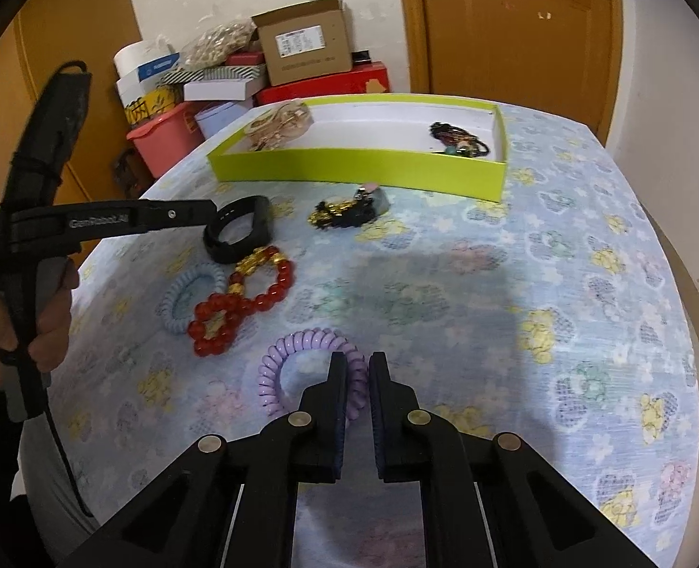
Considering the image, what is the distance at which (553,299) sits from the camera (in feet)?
0.433

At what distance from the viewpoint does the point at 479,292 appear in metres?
0.144

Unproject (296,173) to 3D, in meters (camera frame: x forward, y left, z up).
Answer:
(0.237, 0.046, 0.095)

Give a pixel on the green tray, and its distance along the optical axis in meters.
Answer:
(357,167), 0.211 meters

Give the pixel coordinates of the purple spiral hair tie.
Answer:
(310,369)

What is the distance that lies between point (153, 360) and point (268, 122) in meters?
0.270

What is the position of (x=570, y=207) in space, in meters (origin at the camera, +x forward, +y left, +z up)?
(0.175, -0.173, 0.061)

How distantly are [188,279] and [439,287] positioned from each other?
0.165 m

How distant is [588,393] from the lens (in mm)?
97

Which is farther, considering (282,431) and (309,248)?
(309,248)

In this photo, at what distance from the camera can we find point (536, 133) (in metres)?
0.260

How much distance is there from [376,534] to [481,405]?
0.070 meters

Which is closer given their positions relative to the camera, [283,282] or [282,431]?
[282,431]

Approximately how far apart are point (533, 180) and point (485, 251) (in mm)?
111

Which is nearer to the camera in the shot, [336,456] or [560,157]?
[336,456]

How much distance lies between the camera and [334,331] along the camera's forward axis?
0.142m

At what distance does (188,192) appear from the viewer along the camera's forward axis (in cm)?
28.2

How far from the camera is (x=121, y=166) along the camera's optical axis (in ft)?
2.146

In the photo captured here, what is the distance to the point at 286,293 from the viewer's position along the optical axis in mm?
163
